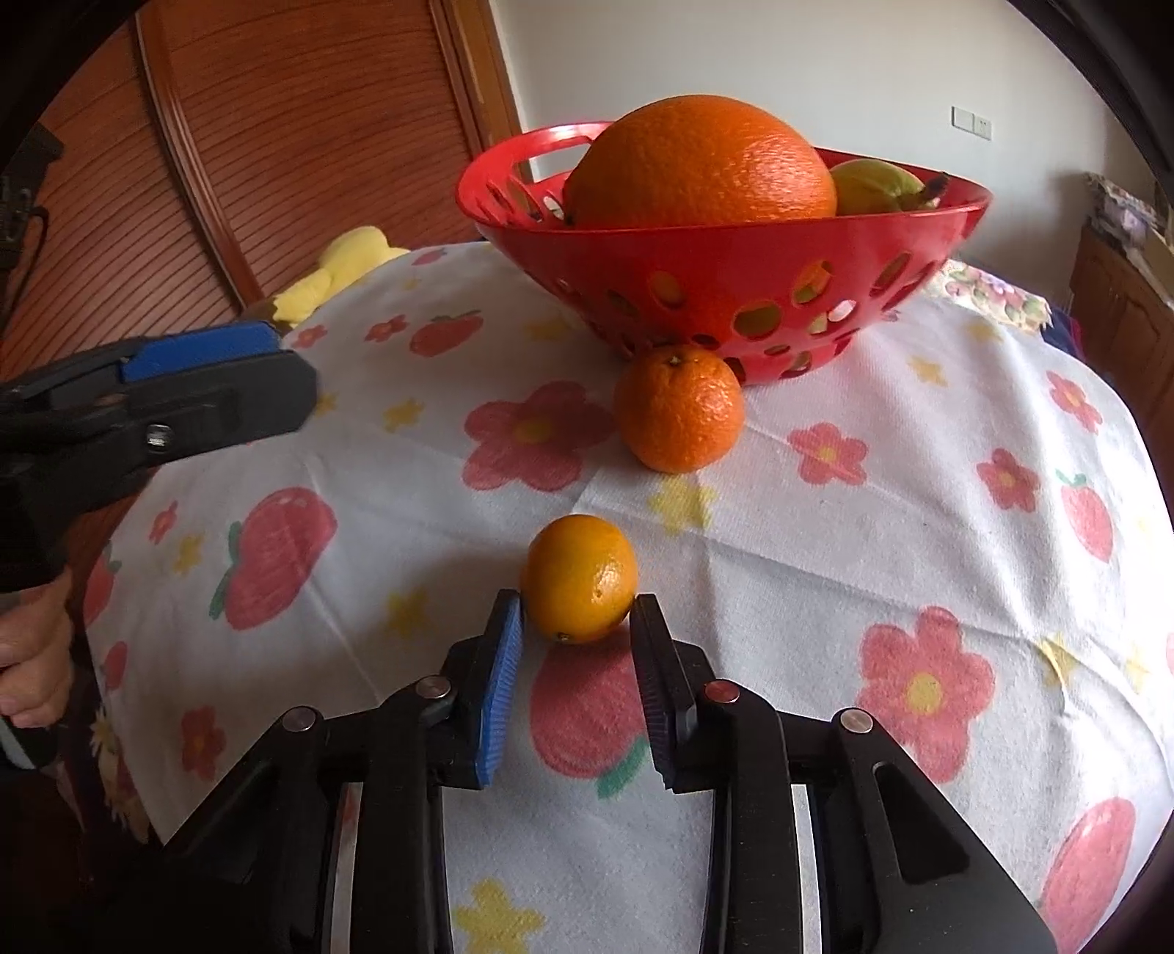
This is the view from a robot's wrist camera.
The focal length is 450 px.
Q: Keeping the mandarin at (679, 408) where it is, which way must the yellow plush toy at (345, 272) be moved to reach it, right or left?
A: Right
Q: The yellow plush toy at (345, 272) stays put; to reach it, must the red perforated basket at (698, 250) move farther from the camera or closer to it?
A: Farther
Q: From the viewpoint of the camera, is the small orange at (580, 577) to the right or left of the yellow plush toy at (345, 272)?
A: Right
Q: the move from the red perforated basket at (698, 250) to the small orange at (580, 577) in camera left/right, up/down, forward/back? Answer in cm.
A: Left by 2.9 centimeters, down by 8.0 centimeters and forward by 1.2 centimeters
Q: Which way does the yellow plush toy at (345, 272) need to move relative to the camera to reach the mandarin at (679, 408), farther or closer?
A: Closer
Q: With an aperture of 3 centimeters, is the gripper too narrow for the mandarin at (679, 408)? True or false?
A: True
